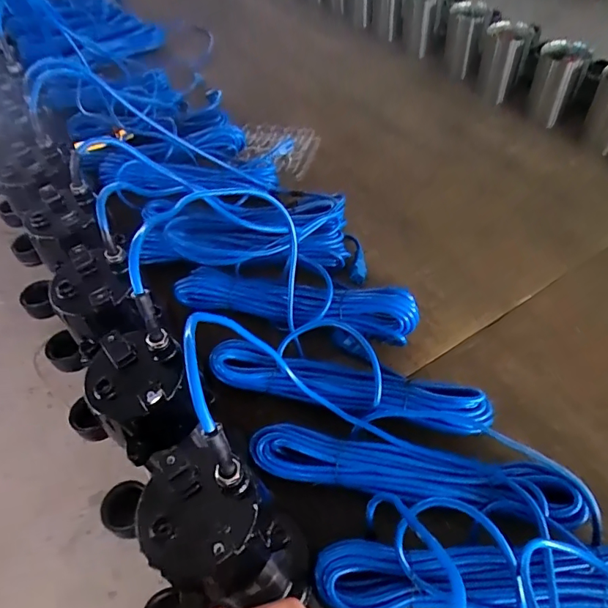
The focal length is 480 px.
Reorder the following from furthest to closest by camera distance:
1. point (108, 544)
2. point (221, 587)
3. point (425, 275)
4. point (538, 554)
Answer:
1. point (108, 544)
2. point (425, 275)
3. point (538, 554)
4. point (221, 587)

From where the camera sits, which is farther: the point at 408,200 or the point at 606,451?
the point at 408,200

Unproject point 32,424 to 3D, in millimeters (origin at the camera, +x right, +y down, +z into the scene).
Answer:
(-890, 395, 1564)

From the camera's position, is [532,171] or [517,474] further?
[532,171]

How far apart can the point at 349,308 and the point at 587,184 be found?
1.809ft

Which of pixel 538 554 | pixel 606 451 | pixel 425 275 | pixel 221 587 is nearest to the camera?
pixel 221 587

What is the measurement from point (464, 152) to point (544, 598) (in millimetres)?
715

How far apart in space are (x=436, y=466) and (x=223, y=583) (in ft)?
0.880

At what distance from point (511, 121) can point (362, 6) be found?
0.710 metres

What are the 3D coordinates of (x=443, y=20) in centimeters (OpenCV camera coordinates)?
(35.3, -71.6, 120.7)

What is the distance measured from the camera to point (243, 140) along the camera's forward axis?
972mm

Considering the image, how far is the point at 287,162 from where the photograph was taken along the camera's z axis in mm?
959

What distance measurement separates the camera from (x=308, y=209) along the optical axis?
2.618 feet

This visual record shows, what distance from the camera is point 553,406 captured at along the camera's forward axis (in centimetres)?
61.2

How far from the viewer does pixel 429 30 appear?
1.234 meters

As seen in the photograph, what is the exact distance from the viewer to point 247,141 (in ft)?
3.345

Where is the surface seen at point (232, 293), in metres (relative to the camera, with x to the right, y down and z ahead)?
(-0.105, -0.016, 0.698)

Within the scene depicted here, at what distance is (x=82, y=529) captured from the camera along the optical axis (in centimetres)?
133.0

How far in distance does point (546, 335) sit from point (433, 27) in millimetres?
934

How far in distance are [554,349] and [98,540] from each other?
4.136 ft

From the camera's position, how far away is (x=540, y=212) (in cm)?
80.8

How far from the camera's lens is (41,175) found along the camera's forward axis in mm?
592

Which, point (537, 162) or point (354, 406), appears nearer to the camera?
point (354, 406)
